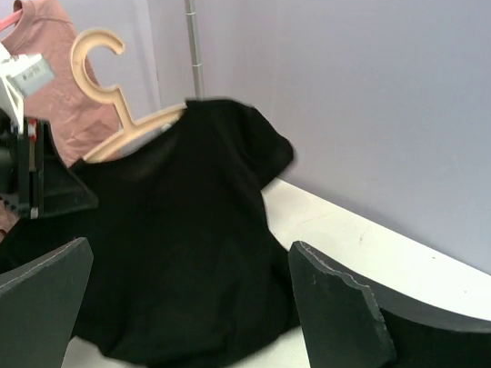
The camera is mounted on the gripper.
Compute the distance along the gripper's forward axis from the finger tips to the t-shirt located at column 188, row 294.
150 millimetres

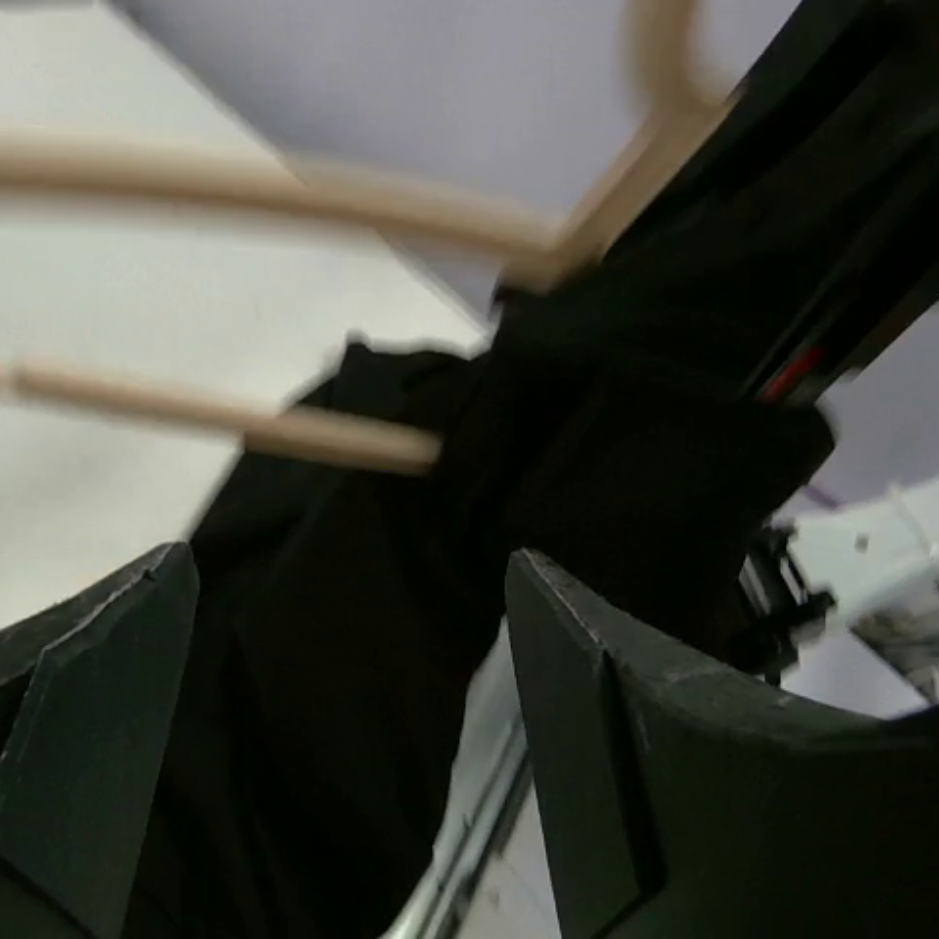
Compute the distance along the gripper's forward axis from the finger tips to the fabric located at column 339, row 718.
56 millimetres

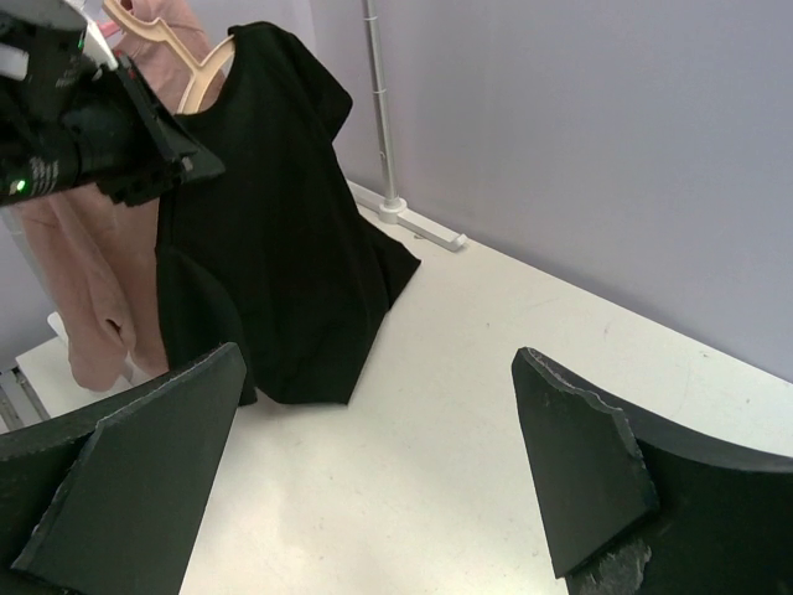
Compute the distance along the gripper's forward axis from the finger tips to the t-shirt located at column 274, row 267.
286 millimetres

